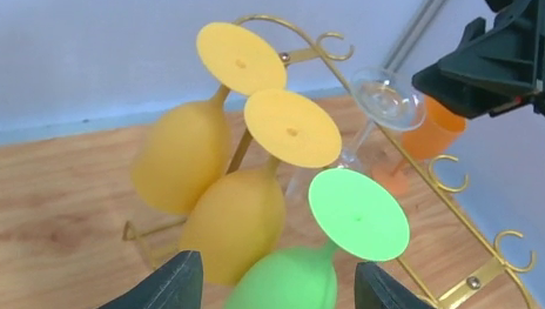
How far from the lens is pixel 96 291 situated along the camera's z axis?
576 mm

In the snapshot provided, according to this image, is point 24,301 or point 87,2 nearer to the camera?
point 24,301

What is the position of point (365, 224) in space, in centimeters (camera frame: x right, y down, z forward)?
(6.0, 4.6, 32.5)

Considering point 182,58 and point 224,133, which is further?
point 182,58

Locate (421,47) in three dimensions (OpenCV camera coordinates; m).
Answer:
(0.297, -0.211, 1.032)

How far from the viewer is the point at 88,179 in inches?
26.64

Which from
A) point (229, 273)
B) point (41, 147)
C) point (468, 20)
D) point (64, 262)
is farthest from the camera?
point (468, 20)

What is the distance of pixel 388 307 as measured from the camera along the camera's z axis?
10.0 centimetres

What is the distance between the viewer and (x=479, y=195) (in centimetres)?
97.7

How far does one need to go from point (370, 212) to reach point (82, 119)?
0.543m

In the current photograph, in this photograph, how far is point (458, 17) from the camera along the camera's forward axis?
3.137ft

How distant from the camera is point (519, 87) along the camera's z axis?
43.0cm

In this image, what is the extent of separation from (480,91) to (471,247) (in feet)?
1.583

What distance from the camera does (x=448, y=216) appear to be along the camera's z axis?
90.0cm

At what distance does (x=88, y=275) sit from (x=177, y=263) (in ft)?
1.661

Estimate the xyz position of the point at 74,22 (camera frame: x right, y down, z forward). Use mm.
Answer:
(-238, -157, 628)

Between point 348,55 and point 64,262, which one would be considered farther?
point 348,55

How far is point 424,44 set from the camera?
3.359 feet

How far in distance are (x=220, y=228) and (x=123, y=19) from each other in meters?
0.375

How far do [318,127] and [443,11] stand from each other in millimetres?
716

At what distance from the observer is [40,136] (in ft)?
2.296

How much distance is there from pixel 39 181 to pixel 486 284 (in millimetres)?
699

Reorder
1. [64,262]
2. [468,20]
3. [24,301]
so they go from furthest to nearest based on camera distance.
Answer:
[468,20] → [64,262] → [24,301]
